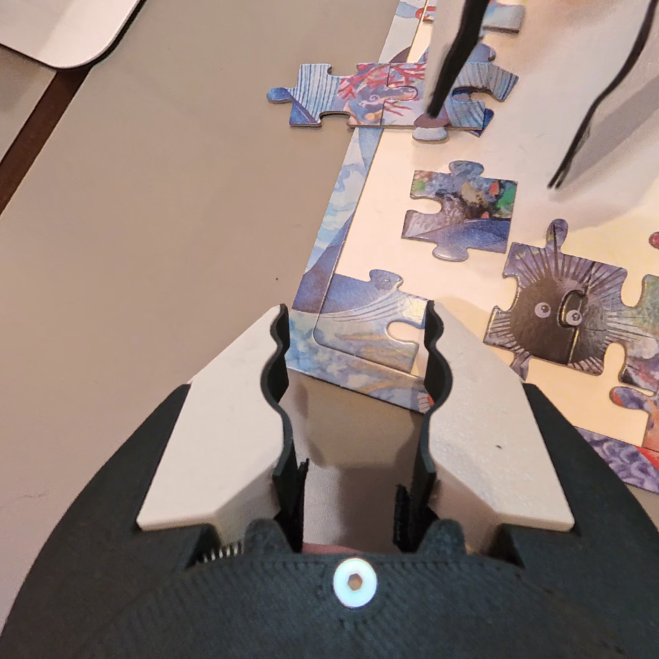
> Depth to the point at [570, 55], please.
6.2 inches
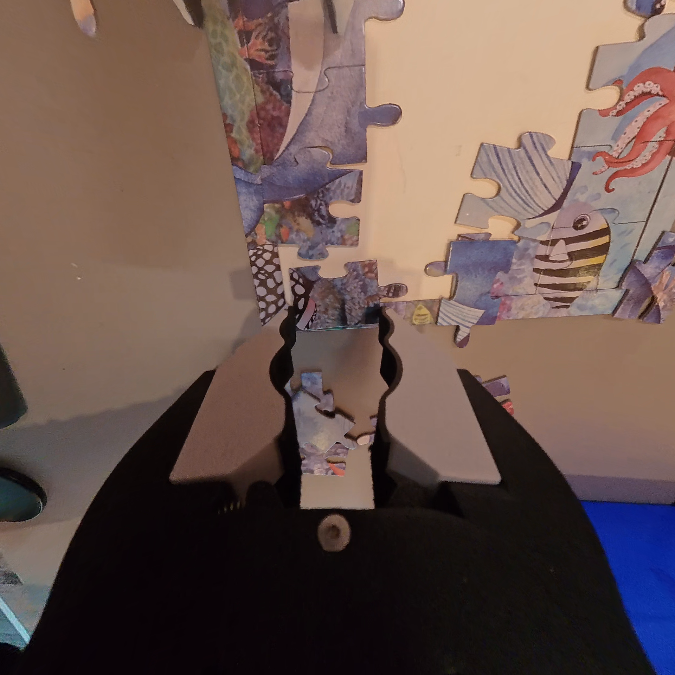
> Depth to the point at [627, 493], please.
9.2 inches
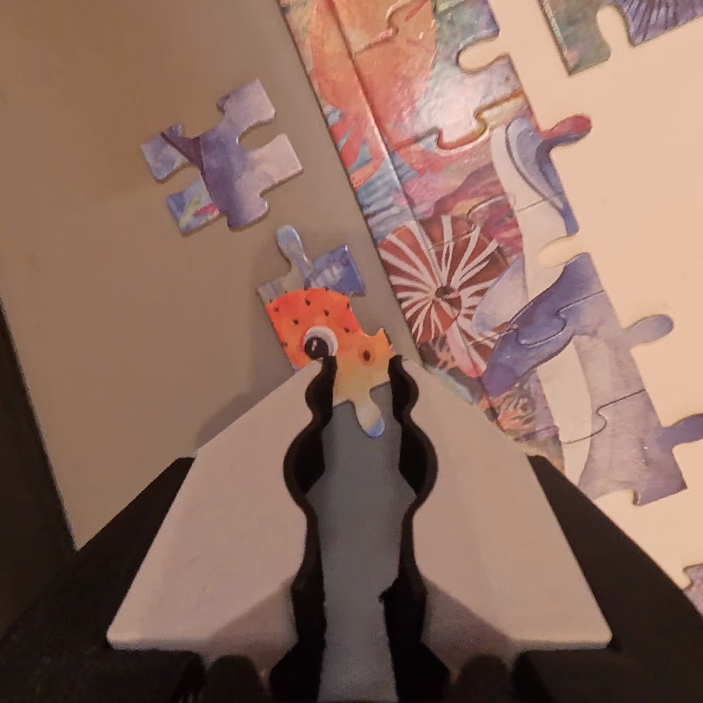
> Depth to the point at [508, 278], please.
6.4 inches
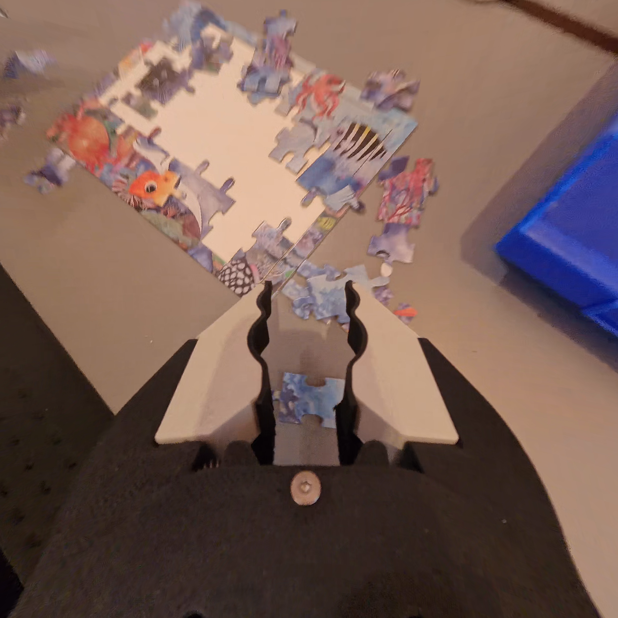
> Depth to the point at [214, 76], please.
10.4 inches
